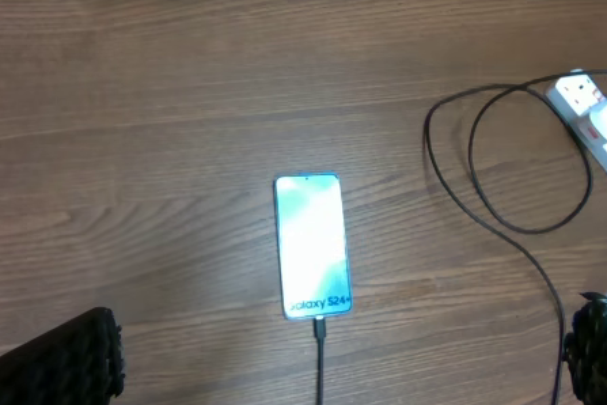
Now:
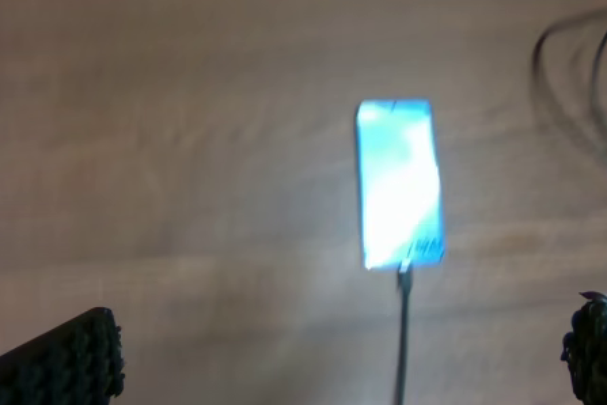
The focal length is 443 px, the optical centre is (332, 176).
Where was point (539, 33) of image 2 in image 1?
[429, 108]
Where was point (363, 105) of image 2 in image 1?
[280, 175]
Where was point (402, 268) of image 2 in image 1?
[318, 316]
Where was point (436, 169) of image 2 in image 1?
[344, 230]
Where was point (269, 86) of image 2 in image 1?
[195, 159]
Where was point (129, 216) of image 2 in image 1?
[62, 288]
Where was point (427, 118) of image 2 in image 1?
[337, 186]
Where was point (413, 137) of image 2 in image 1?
[325, 203]
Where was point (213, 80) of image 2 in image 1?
[142, 155]
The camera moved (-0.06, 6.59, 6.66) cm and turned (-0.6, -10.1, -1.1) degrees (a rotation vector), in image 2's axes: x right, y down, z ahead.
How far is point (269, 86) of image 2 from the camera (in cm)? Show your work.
Match in image 1: (195, 159)
Lens distortion: small
With the camera's turn undone = (195, 159) rotated by (0.6, 10.1, 1.1) degrees = (277, 153)
Disparity in y = 153 - 86 = 67 px
Pixels from centre = 153 - 176 = -23 px
Depth = (focal length * move down - pixels from centre * move ahead) / disparity = (443 * 6.59 - (-23) * 6.66) / 67 = (2919.37 - (-153.18)) / 67 = 3072.55 / 67 = 45.9 cm
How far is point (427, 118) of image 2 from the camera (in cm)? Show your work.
Match in image 1: (337, 186)
Lens distortion: small
With the camera's turn undone = (337, 186) rotated by (0.6, 10.1, 1.1) degrees = (416, 182)
Disparity in y = 182 - 118 = 64 px
Pixels from centre = 182 - 176 = 6 px
Depth = (focal length * move down - pixels from centre * move ahead) / disparity = (443 * 6.59 - 6 * 6.66) / 64 = (2919.37 - 39.96) / 64 = 2879.41 / 64 = 45.0 cm
